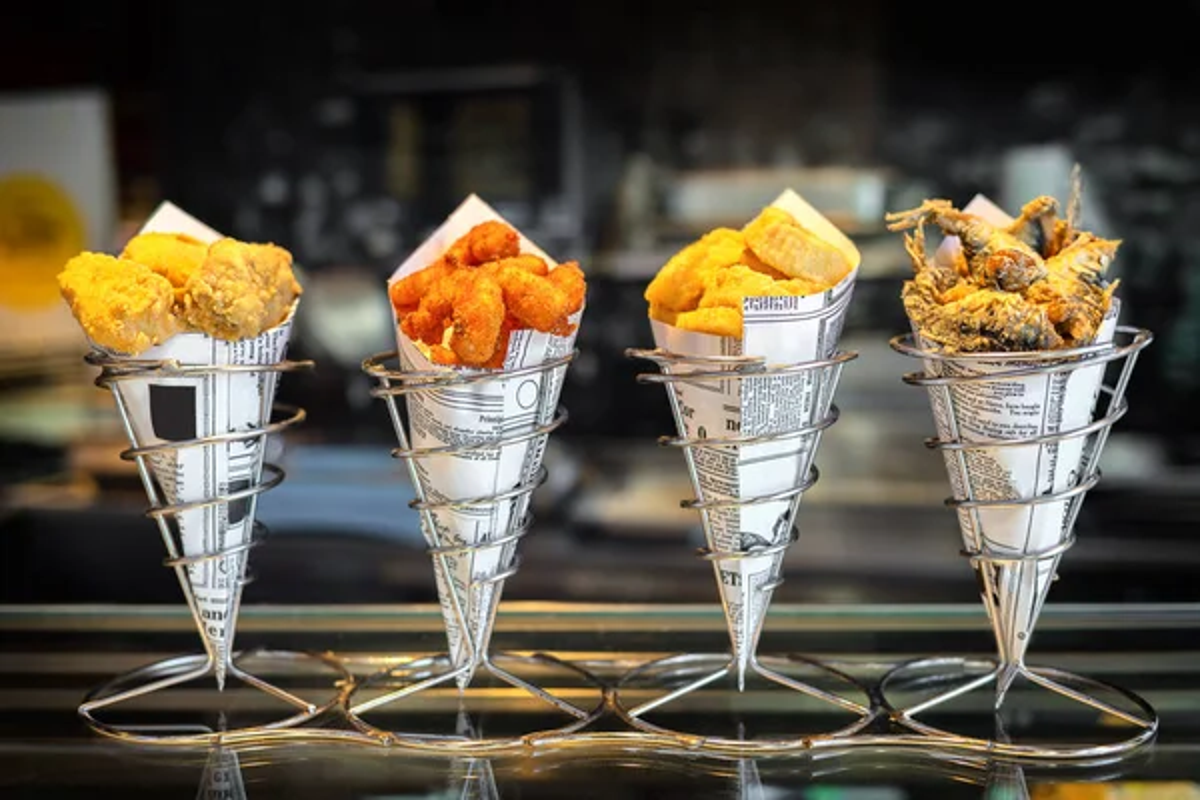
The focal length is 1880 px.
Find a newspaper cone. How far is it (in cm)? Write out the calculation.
Pixel: (1015, 471)
Endpoints: (999, 703), (1007, 219)
Apparent size = √((1007 - 999)² + (703 - 219)²) = 484 px
Actual size ≈ 22.3 cm
Depth = focal length × actual size / apparent size = 1880 × 22.3 / 484 = 86.6 cm
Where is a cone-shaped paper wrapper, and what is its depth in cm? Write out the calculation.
Pixel: (477, 467)
Endpoints: (465, 683), (485, 203)
Apparent size = √((485 - 465)² + (683 - 203)²) = 480 px
Actual size ≈ 22.6 cm
Depth = focal length × actual size / apparent size = 1880 × 22.6 / 480 = 88.5 cm
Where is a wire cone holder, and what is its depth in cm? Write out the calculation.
Pixel: (1021, 511)
Endpoints: (1009, 755), (1029, 355)
Apparent size = √((1029 - 1009)² + (755 - 355)²) = 400 px
Actual size ≈ 18.6 cm
Depth = focal length × actual size / apparent size = 1880 × 18.6 / 400 = 87.4 cm
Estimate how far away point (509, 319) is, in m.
0.857
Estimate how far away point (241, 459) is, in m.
0.909
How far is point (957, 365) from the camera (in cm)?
85.5
